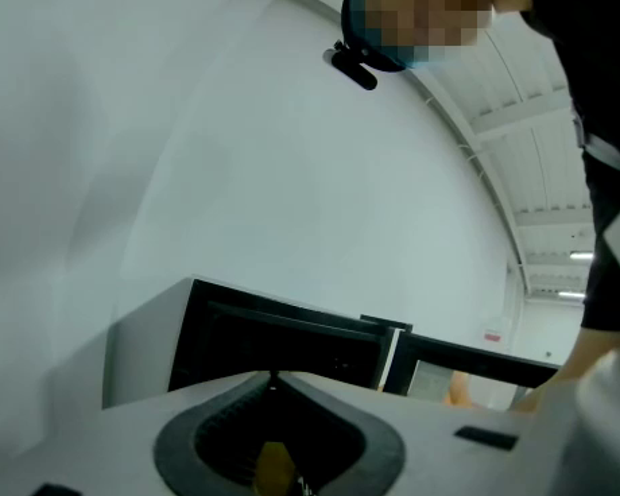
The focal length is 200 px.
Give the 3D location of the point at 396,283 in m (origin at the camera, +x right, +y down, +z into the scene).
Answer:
(0.439, 0.172, 1.004)

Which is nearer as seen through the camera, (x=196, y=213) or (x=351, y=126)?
(x=196, y=213)

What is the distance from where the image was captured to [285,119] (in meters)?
0.734

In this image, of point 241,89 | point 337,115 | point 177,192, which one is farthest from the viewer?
point 337,115

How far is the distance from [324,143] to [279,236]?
46.2 centimetres

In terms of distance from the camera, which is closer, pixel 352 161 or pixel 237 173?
pixel 237 173

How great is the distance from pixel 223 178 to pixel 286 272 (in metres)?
0.366

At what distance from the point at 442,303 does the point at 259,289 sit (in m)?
1.322

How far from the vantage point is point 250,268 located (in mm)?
600

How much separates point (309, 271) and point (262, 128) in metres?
0.543

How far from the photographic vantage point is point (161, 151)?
451 millimetres

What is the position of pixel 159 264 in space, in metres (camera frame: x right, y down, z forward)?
(-0.398, 0.039, 0.449)

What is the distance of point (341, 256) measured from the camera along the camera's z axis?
2.660 ft

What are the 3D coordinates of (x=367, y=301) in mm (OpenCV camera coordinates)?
(254, 227, 873)

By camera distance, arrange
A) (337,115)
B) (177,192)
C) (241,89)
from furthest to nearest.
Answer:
(337,115)
(241,89)
(177,192)

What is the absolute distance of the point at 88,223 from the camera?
30.5cm

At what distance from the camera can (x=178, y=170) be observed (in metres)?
0.499

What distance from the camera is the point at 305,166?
0.757 meters

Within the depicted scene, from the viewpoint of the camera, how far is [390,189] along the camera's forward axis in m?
1.043

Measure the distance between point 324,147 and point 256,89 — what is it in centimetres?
35.5

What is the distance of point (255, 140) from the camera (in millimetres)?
653

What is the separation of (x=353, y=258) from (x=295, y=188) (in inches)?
14.36

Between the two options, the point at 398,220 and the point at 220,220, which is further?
the point at 398,220
